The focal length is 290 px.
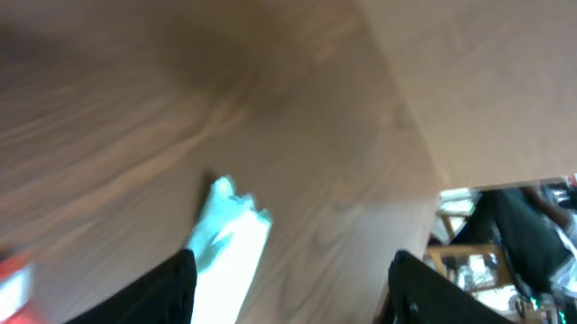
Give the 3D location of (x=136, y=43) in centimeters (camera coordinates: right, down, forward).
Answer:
(-15.1, -11.7, 28.5)

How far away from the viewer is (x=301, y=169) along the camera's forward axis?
0.414 meters

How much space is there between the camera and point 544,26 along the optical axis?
520mm

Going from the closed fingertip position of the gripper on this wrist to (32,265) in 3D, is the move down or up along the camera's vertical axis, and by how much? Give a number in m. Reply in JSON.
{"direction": "down", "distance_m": 0.038}

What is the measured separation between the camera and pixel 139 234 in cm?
25.3

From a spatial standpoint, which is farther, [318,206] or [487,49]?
[487,49]

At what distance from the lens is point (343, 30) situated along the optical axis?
582 mm

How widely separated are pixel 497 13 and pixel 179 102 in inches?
23.53

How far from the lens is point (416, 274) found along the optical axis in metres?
0.075

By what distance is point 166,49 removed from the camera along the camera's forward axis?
12.06 inches

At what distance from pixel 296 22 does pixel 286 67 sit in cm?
9.9

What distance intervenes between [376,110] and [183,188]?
0.447 m

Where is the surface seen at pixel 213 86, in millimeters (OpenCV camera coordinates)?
(-89, -87, 338)

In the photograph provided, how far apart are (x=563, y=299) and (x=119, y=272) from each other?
176.2 centimetres

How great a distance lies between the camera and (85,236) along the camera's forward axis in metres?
0.226

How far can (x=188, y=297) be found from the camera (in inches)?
3.74

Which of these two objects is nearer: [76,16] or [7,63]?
[7,63]

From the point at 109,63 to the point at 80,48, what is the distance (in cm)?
2.3

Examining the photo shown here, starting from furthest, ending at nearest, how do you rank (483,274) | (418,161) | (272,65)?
(483,274), (418,161), (272,65)

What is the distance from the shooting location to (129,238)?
0.246 metres

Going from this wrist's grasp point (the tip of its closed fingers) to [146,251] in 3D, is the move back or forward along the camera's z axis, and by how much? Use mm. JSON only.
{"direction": "forward", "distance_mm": 159}

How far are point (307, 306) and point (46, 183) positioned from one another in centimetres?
30.5

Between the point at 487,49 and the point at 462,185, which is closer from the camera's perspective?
the point at 487,49

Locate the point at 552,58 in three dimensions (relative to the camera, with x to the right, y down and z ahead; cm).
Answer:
(48.3, -19.1, 53.6)

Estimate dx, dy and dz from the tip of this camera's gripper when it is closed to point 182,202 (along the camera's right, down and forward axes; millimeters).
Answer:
(-105, 6, 190)

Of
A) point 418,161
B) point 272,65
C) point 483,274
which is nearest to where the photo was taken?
point 272,65

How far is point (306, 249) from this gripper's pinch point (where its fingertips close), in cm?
30.6
